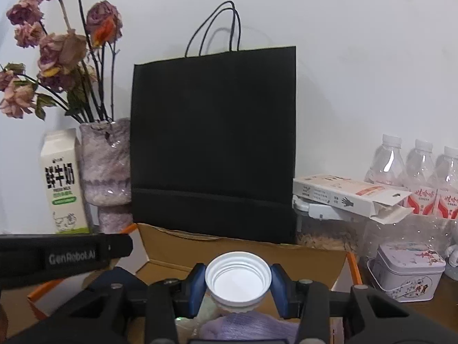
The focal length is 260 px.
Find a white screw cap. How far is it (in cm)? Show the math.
Pixel: (237, 279)
Edge pixels: (238, 251), (238, 312)
Apparent size = 312 − 251 = 61 px
True size ≈ 3.4 cm
Depth = focal length × true size / apparent size = 260 × 3.4 / 61 = 14.5 cm
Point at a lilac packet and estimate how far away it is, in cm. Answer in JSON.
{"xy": [247, 328], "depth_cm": 20.8}
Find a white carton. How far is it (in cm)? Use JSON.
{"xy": [347, 195], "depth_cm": 29.0}
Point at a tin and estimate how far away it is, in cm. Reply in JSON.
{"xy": [408, 269], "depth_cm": 28.5}
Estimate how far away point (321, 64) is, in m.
0.355
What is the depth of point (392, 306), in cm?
7.0
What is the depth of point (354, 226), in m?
0.324
